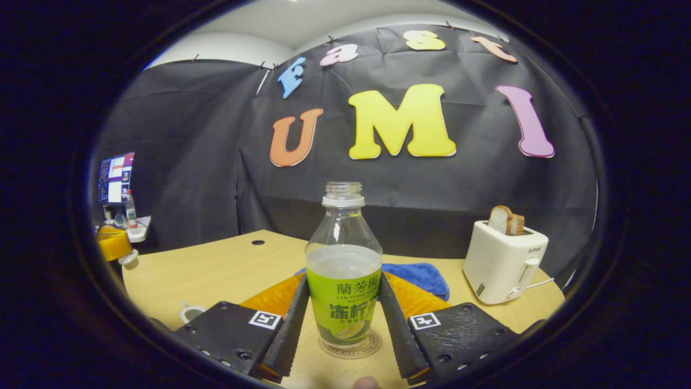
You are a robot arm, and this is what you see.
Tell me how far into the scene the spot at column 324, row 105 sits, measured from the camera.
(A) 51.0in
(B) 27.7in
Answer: B
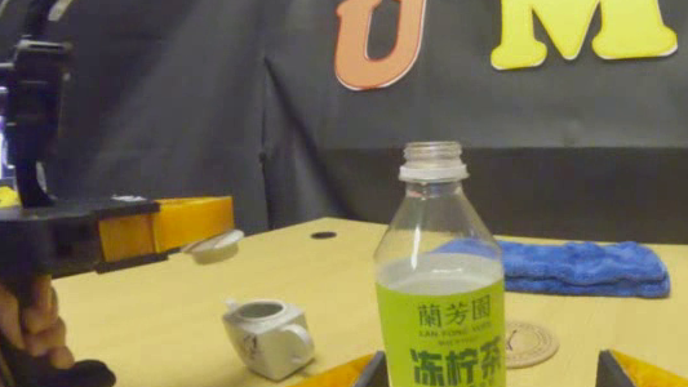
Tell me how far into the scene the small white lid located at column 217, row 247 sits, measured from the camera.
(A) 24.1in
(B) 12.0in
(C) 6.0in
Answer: B
